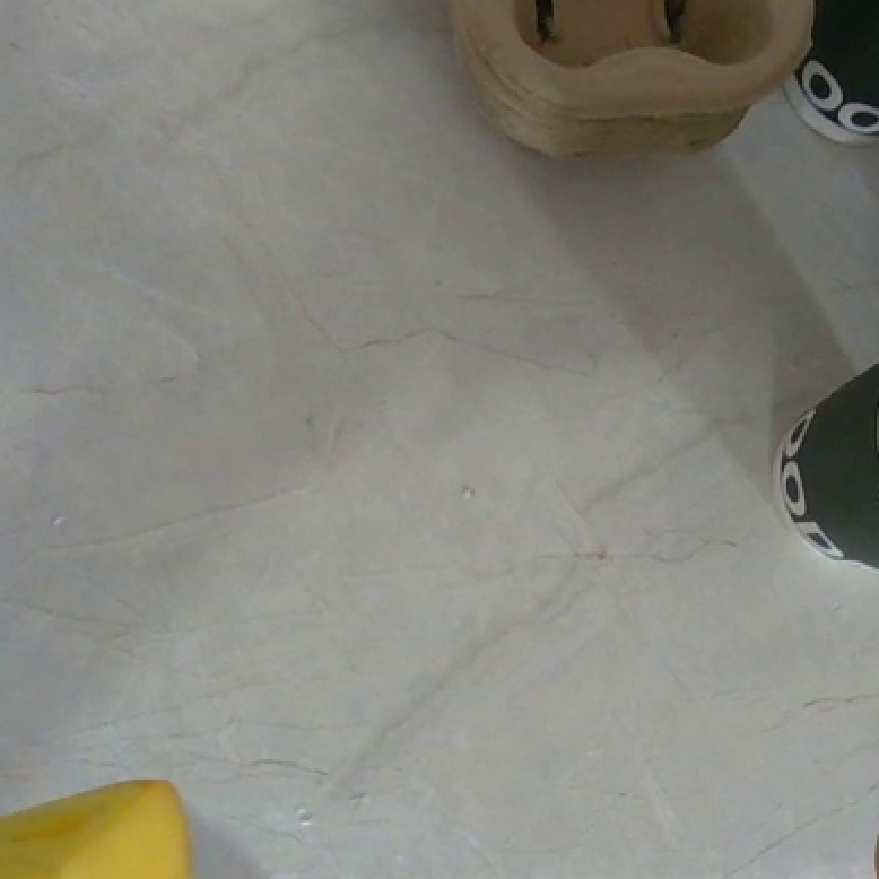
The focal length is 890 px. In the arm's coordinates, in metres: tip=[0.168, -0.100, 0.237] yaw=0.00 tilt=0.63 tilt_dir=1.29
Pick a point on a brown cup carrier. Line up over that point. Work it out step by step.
Brown cup carrier: at (595, 25)
Spot straight below the gripper: (401, 686)
Gap right in the image ~ 0.060 m
Gap up in the image ~ 0.224 m
Image right, in the arm's axes = (cos(yaw), sin(yaw)) = (cos(0.00), sin(0.00)) = (1.000, 0.000)
Image up, in the arm's axes = (-sin(yaw), cos(yaw)) = (0.000, 1.000)
Move = gap right * image right + gap up * image up = 0.060 * (1.000, 0.000) + 0.224 * (0.000, 1.000) = (0.060, 0.224) m
New position = tip + move = (0.168, -0.100) + (0.060, 0.224) = (0.228, 0.124) m
Length of the move = sqrt(0.060**2 + 0.224**2) = 0.232 m
Already lined up (within 0.02 m)? 0.232 >= 0.02, so no
